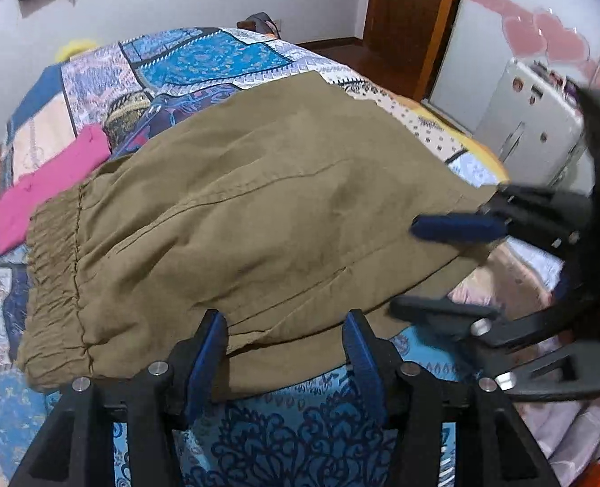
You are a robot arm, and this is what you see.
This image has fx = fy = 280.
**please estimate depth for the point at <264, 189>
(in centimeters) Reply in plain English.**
About 14.0 cm.

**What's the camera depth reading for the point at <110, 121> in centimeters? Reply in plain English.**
34.2 cm from the camera.

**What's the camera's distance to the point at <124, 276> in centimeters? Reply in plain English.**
Maybe 10.9 cm.

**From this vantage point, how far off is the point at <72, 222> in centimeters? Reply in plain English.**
The camera is 14.2 cm from the point at <72, 222>.

